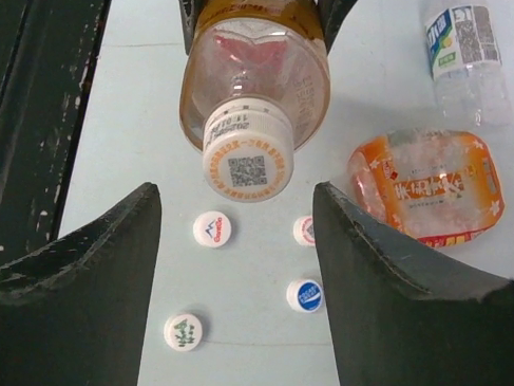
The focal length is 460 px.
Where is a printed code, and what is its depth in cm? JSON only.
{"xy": [247, 167], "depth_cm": 14.4}
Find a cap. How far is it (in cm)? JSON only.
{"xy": [182, 326], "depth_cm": 36.5}
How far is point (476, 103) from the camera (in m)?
0.498
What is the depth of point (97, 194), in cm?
37.4
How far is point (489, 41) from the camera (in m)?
0.505
